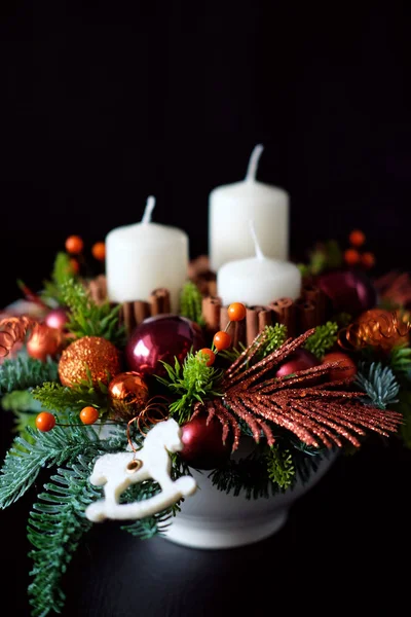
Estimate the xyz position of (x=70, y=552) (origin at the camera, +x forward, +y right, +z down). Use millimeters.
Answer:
(623, -108, 195)

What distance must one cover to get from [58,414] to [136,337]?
10cm

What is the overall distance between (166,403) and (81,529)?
139 millimetres

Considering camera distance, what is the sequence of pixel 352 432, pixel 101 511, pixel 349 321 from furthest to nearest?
1. pixel 349 321
2. pixel 352 432
3. pixel 101 511

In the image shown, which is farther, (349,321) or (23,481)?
(349,321)

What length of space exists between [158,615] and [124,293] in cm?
33

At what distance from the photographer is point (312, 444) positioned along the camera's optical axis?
60 centimetres

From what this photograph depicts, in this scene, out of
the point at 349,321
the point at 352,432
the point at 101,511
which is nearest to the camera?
the point at 101,511

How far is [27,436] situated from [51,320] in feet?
0.42

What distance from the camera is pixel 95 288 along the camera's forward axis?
2.95ft

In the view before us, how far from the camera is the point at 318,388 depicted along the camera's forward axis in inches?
26.7

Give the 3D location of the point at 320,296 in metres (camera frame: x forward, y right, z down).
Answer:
(0.81, 0.12, -0.01)

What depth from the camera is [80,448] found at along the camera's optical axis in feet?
2.18

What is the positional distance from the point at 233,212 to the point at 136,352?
0.28 meters

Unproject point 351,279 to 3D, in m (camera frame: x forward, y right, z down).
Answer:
(0.85, 0.16, -0.03)

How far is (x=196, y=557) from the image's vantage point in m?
0.79

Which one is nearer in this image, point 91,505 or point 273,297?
point 91,505

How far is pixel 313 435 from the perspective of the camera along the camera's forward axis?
0.67 metres

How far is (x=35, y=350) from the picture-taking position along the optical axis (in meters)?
0.80

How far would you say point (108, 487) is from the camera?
1.97 feet

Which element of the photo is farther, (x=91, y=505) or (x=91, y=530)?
(x=91, y=530)

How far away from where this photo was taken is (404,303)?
1.01 meters

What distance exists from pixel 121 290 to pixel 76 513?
31 cm
